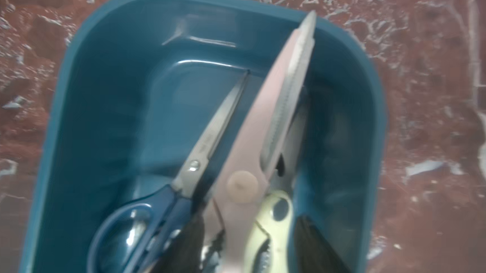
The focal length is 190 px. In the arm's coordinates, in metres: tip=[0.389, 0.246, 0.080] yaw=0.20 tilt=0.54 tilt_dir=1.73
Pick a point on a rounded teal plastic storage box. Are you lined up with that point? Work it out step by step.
Rounded teal plastic storage box: at (159, 54)
Where the gripper would land: (249, 224)
Error right in the image ≈ -0.065 m
Error up in the image ≈ 0.097 m
Image right, in the arm's axes = (cos(yaw), sin(yaw)) = (cos(0.20), sin(0.20)) = (0.980, 0.199)
Image up, in the arm's axes = (-sin(yaw), cos(yaw)) = (-0.199, 0.980)
Move = error right · image right + error up · image up = -0.065 · (0.980, 0.199) + 0.097 · (-0.199, 0.980) = (-0.083, 0.082) m
Goal = tip + move = (0.389, 0.246) + (-0.083, 0.082) = (0.306, 0.328) m
Distance to move = √((-0.083)² + 0.082²) = 0.117 m
Lined up (within 0.02 m)? 0.117 ≥ 0.02, so no
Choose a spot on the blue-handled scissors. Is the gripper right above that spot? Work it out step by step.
Blue-handled scissors: at (158, 214)
Where the gripper would land: (249, 224)
Error right in the image ≈ -0.061 m
Error up in the image ≈ -0.009 m (as if seen from straight overhead; perspective puts the point's pixel above the landing spot)
Image right, in the arm's axes = (cos(yaw), sin(yaw)) = (cos(0.20), sin(0.20)) = (0.980, 0.199)
Image up, in the arm's axes = (-sin(yaw), cos(yaw)) = (-0.199, 0.980)
Move = error right · image right + error up · image up = -0.061 · (0.980, 0.199) + (-0.009) · (-0.199, 0.980) = (-0.058, -0.021) m
Goal = tip + move = (0.389, 0.246) + (-0.058, -0.021) = (0.331, 0.225) m
Distance to move = √((-0.058)² + (-0.021)²) = 0.062 m
Lined up (within 0.02 m)? 0.062 ≥ 0.02, so no
